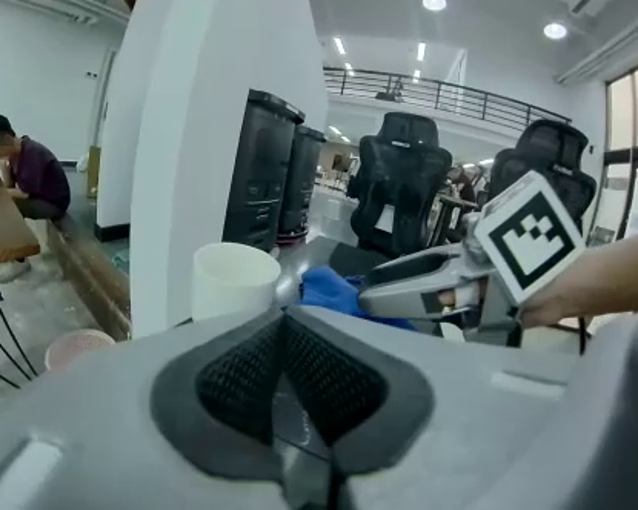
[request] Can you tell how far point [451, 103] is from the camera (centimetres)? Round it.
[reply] around 509 centimetres
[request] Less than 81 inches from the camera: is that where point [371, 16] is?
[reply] no
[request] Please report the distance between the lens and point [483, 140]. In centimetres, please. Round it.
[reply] around 495 centimetres
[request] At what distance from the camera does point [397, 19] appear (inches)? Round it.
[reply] around 145 inches
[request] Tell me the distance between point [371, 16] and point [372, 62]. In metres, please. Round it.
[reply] around 1.38 metres
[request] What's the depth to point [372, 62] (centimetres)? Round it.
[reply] around 502 centimetres
